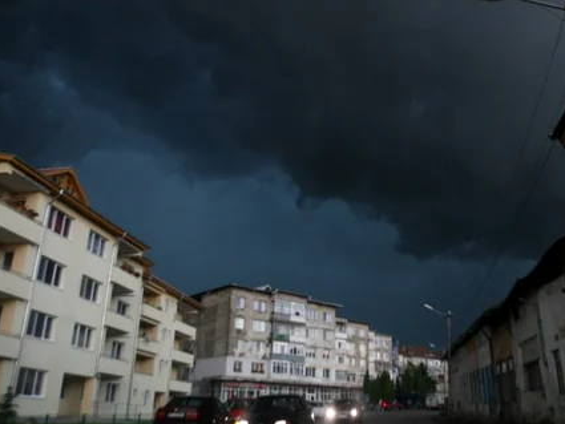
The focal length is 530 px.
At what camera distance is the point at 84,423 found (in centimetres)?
3042

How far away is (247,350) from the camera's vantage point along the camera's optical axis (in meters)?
77.3

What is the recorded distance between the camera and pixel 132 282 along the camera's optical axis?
130 ft

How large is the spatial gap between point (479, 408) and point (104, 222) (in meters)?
29.0

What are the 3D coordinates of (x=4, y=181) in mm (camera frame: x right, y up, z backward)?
(-14120, 1579, -28873)

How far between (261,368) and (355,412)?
41488 millimetres

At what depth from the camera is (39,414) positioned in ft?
96.9

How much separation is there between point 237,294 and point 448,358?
35493mm

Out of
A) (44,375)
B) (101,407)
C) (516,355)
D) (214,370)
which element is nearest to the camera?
(516,355)

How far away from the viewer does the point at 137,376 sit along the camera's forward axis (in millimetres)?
41714

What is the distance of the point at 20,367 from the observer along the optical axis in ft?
93.2

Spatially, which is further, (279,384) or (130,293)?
(279,384)

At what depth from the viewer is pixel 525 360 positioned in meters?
23.5

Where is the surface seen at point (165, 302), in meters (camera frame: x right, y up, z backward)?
(-10.06, -7.88, -47.98)

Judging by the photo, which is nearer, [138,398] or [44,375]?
[44,375]

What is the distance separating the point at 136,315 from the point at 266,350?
4139 cm

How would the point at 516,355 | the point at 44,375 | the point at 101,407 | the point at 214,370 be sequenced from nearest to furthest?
the point at 516,355
the point at 44,375
the point at 101,407
the point at 214,370

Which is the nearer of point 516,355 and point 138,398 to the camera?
point 516,355

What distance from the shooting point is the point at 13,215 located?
90.6 feet

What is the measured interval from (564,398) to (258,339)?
2489 inches

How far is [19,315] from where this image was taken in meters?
28.4

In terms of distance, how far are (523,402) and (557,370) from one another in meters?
5.57

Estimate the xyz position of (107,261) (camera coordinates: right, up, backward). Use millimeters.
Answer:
(-11543, -3262, -36909)
